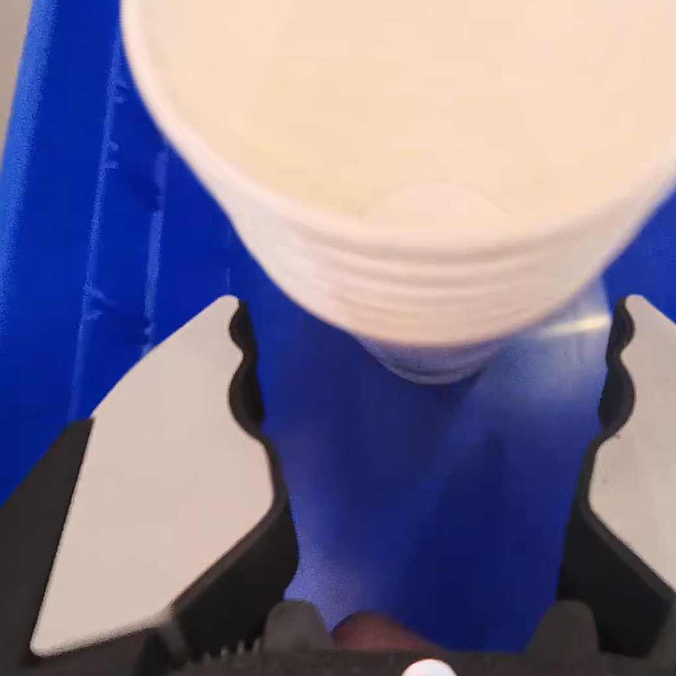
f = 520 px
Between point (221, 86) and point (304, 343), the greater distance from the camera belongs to point (304, 343).
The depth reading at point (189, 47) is 8.6 cm.
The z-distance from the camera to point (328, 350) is 21.9 cm.
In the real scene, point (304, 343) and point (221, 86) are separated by 13.7 cm, point to point.
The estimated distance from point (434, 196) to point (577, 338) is 10.8 cm.
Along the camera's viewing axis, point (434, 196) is 13.3 cm out.
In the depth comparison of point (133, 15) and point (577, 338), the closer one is point (133, 15).
